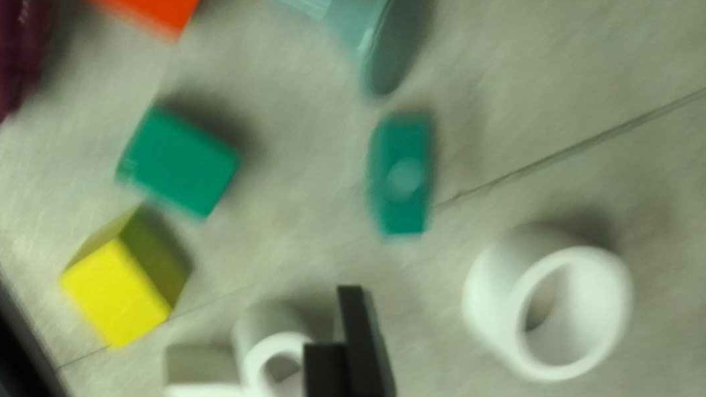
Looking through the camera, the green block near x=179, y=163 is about 11.1in away.
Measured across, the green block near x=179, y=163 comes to 1.6in.
